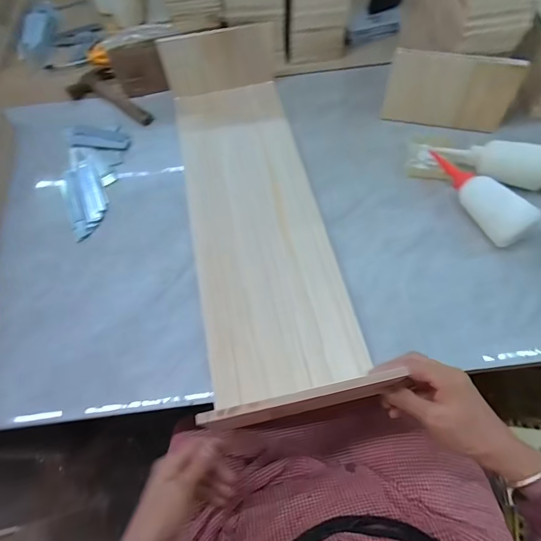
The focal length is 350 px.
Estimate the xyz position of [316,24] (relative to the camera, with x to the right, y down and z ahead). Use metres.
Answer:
(0.086, -0.461, 0.654)

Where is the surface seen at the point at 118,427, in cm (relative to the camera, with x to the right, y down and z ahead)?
(-48.0, 49.9, 110.4)

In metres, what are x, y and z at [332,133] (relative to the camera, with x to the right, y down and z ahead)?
(0.109, -0.240, 0.608)

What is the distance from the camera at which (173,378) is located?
0.46m

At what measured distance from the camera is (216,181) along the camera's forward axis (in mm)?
572

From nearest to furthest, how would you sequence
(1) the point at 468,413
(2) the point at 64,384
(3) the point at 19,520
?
(1) the point at 468,413
(2) the point at 64,384
(3) the point at 19,520

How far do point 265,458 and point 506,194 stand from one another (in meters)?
0.51

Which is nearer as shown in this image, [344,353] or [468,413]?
[468,413]

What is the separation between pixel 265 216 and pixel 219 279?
12.6cm

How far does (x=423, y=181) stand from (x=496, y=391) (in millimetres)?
515

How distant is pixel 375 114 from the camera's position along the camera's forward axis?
60.7cm

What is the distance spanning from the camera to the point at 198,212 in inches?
21.38

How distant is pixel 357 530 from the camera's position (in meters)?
0.37

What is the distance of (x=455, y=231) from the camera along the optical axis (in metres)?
0.51

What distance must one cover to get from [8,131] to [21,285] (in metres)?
0.33

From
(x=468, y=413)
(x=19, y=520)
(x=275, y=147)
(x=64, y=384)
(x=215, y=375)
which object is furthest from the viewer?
(x=19, y=520)

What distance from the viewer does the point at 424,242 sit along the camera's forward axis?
1.691ft

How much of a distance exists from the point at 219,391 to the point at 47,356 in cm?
24.7

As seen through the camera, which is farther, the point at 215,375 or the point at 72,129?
the point at 72,129

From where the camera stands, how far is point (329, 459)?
506 millimetres

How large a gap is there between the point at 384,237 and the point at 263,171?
22.4 cm

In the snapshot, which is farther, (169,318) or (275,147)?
(275,147)

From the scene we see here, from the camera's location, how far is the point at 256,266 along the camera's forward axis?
49.8 centimetres
